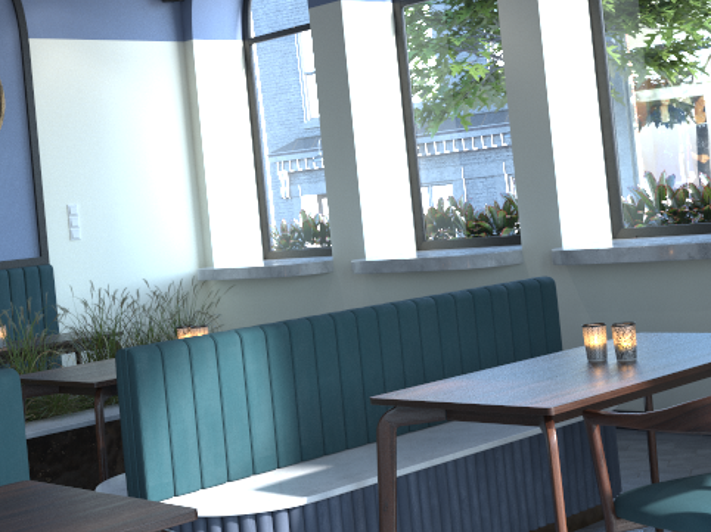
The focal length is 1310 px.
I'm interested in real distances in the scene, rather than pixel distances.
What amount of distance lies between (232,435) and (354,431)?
0.57 m

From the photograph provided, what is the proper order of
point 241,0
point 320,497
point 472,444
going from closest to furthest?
point 320,497 → point 472,444 → point 241,0

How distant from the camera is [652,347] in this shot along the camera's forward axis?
4.53 m

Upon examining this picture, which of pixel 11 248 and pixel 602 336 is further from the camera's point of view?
pixel 11 248

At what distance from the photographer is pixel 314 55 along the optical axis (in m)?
8.62

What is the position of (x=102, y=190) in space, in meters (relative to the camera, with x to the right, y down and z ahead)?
(-1.76, -0.53, 9.12)

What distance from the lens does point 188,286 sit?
9601 mm

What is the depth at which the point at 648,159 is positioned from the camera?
24.3 ft

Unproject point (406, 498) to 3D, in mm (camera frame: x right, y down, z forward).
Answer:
(171, 779, 4456)

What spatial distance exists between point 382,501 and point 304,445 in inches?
29.5

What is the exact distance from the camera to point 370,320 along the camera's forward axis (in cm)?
494

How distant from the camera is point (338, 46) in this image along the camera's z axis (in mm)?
8441

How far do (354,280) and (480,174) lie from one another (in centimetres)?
107

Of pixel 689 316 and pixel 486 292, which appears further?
pixel 689 316

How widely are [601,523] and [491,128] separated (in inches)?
140

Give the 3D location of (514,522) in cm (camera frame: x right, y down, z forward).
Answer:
(58, 93, 484)

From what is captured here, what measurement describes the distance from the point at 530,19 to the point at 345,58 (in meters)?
1.53

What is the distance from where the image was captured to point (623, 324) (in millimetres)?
4218

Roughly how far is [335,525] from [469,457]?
665 millimetres

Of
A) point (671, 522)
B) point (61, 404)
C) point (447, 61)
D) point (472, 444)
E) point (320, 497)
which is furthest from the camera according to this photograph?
point (447, 61)

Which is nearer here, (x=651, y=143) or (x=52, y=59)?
(x=651, y=143)

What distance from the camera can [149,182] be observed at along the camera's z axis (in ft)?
30.8

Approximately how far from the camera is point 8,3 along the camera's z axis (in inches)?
341
